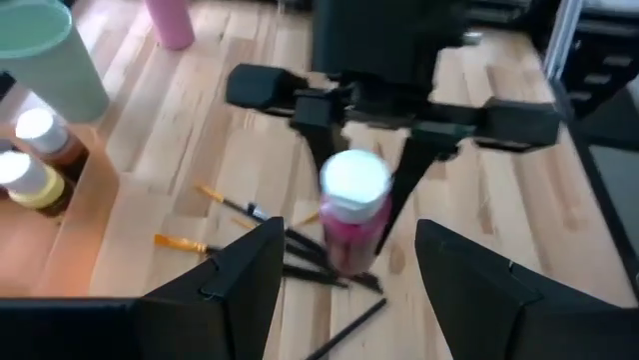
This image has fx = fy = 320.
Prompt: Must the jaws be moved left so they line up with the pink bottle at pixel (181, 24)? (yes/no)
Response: Yes.

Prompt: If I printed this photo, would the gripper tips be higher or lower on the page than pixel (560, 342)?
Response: Higher.

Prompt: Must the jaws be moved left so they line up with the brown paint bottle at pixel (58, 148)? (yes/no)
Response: Yes.

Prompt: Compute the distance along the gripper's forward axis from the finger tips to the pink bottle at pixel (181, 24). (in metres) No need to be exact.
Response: 0.38 m.

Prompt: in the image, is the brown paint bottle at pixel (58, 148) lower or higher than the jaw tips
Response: Higher.

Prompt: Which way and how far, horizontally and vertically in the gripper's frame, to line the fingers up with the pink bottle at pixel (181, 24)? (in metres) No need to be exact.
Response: Left 0.20 m, then up 0.11 m.

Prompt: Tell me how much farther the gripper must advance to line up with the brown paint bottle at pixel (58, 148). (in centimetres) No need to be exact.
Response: 17 cm.

